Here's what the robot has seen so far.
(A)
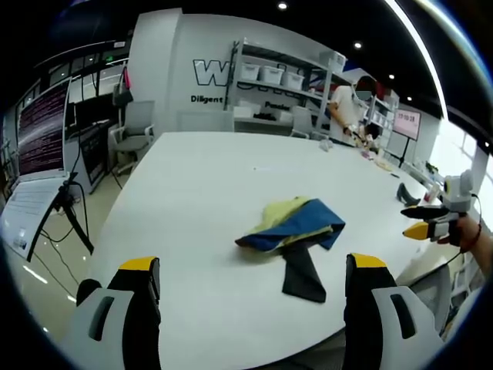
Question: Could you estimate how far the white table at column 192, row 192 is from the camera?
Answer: 45.6 cm

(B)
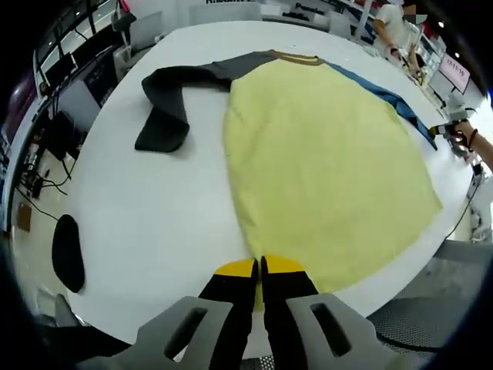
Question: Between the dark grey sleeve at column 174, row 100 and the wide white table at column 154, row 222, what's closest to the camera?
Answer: The wide white table

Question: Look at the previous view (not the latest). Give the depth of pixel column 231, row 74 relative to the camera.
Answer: 218.5 cm

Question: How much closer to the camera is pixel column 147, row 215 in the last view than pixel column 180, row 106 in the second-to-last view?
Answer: 211.2 cm

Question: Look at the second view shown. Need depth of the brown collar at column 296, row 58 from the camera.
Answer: 27.7 cm

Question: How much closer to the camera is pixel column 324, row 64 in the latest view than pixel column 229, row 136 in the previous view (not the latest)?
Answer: 74.4 cm

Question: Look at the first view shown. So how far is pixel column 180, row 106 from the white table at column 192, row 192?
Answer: 240.8 cm

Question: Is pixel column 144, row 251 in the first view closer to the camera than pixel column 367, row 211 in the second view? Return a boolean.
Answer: False

